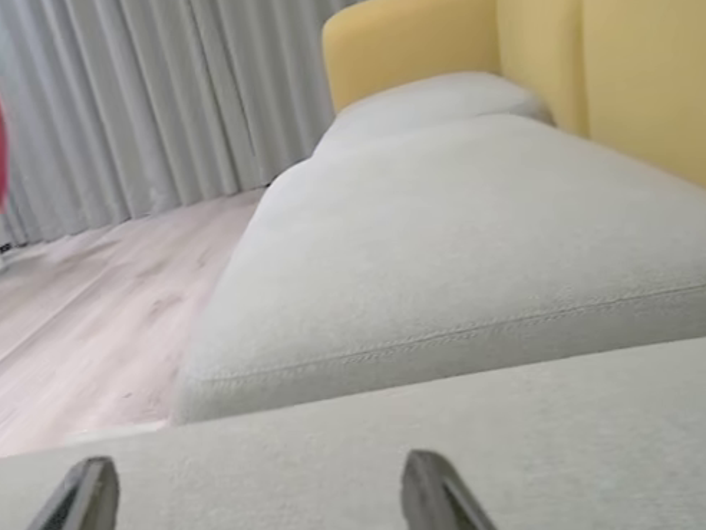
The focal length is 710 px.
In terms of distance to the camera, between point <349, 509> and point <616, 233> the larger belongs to point <616, 233>.
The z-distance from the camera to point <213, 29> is 359 cm.
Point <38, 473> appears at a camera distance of 40 cm.
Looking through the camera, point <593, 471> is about 29 cm away.
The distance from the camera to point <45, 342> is 200 cm.
